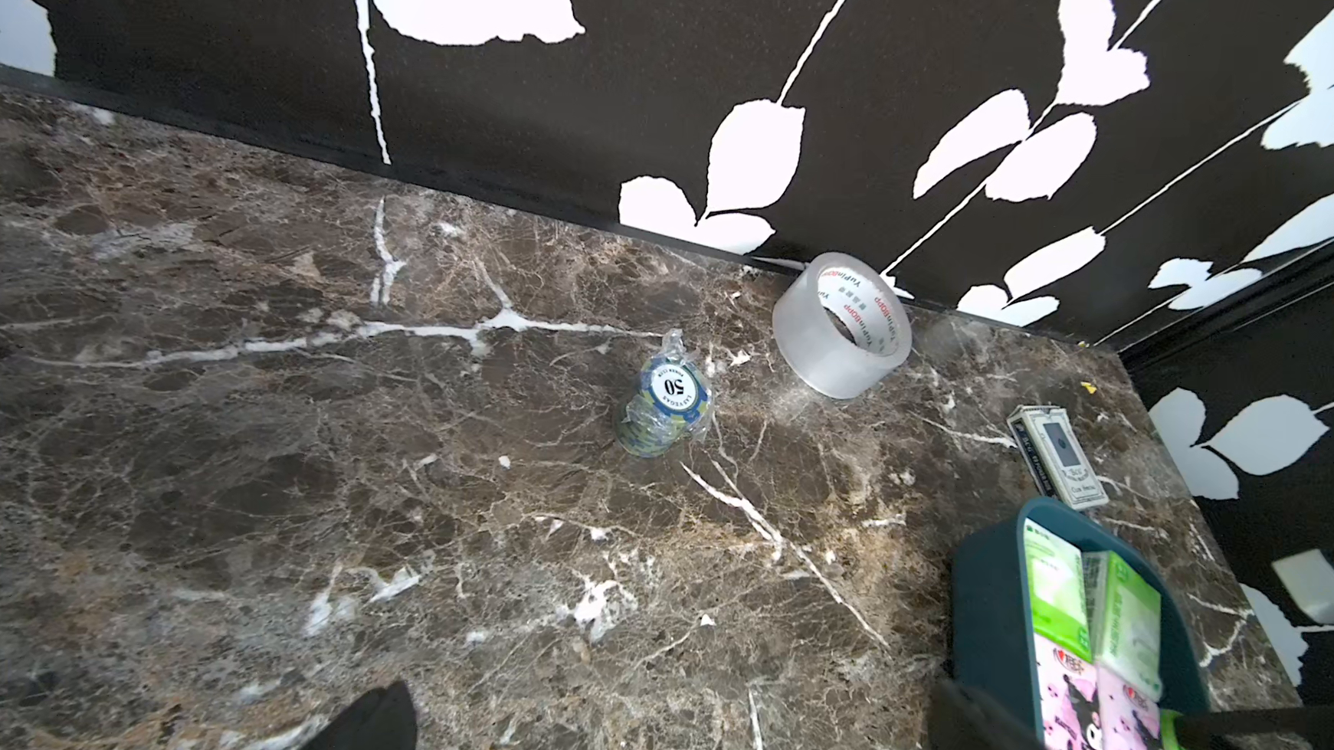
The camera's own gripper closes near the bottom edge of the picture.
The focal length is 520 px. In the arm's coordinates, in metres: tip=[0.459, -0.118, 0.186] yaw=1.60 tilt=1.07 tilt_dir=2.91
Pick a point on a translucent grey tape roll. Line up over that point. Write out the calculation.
Translucent grey tape roll: pixel (840, 287)
Going straight down, the gripper lands at: (523, 736)
Error right in the image ≈ 0.204 m
Error up in the image ≈ 0.299 m
Image right, in the arm's axes = (cos(yaw), sin(yaw)) = (cos(1.60), sin(1.60)) = (-0.029, 1.000)
Image up, in the arm's axes = (-sin(yaw), cos(yaw)) = (-1.000, -0.029)
Move = error right × image right + error up × image up = 0.204 × (-0.029, 1.000) + 0.299 × (-1.000, -0.029) = (-0.305, 0.195) m
Target = tip + move = (0.459, -0.118) + (-0.305, 0.195) = (0.154, 0.077) m
Distance to move = √((-0.305)² + 0.195²) = 0.362 m
Lined up before moving (within 0.02 m)? 0.362 ≥ 0.02, so no
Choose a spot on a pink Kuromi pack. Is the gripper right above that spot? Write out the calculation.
Pink Kuromi pack: pixel (1064, 673)
Going straight down, the gripper lands at: (523, 736)
Error right in the image ≈ 0.289 m
Error up in the image ≈ 0.029 m
Image right, in the arm's axes = (cos(yaw), sin(yaw)) = (cos(1.60), sin(1.60)) = (-0.029, 1.000)
Image up, in the arm's axes = (-sin(yaw), cos(yaw)) = (-1.000, -0.029)
Move = error right × image right + error up × image up = 0.289 × (-0.029, 1.000) + 0.029 × (-1.000, -0.029) = (-0.037, 0.288) m
Target = tip + move = (0.459, -0.118) + (-0.037, 0.288) = (0.422, 0.170) m
Distance to move = √((-0.037)² + 0.288²) = 0.290 m
Lined up (within 0.02 m)? 0.290 ≥ 0.02, so no
